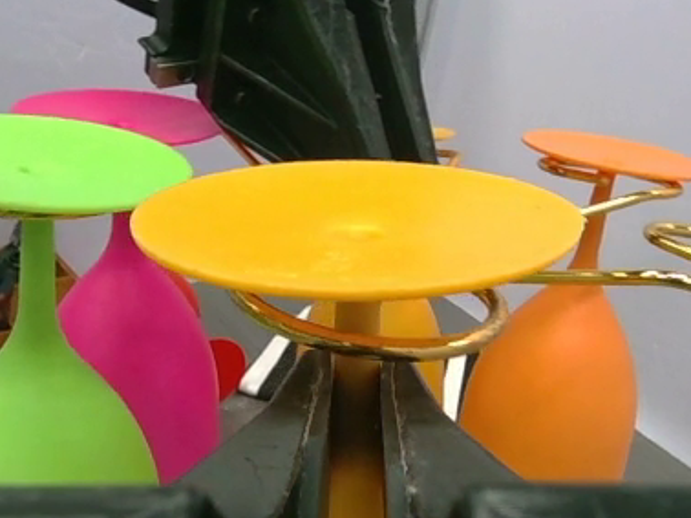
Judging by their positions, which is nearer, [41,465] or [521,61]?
[41,465]

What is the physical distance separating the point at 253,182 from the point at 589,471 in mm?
230

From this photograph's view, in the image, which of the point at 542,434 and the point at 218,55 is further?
the point at 542,434

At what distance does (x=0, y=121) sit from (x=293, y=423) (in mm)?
148

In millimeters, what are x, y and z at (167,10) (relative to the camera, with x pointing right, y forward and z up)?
(-57, 235, 80)

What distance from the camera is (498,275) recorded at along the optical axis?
0.101 metres

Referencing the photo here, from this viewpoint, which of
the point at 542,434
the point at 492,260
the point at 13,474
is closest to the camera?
the point at 492,260

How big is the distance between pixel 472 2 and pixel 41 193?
844 millimetres

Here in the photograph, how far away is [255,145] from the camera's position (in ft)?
0.803

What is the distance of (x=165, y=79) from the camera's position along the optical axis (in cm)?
24.2

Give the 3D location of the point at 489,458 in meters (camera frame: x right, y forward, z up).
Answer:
(0.018, 0.088, -0.025)

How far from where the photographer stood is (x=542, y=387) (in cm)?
29.9

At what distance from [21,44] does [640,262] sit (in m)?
0.672

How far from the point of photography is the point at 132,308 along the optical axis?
27.1 cm

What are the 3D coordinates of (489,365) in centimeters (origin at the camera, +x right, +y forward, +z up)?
(6.5, 32.0, -4.8)

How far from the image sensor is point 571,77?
2.654 ft

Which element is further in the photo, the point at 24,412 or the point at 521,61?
the point at 521,61

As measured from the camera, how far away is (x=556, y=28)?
819 mm

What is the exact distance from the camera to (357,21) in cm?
22.7

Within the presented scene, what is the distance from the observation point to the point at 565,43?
0.810 m

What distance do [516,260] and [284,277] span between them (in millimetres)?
34

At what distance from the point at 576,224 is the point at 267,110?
14.8 centimetres

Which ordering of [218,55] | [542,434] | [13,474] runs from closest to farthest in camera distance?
[13,474], [218,55], [542,434]
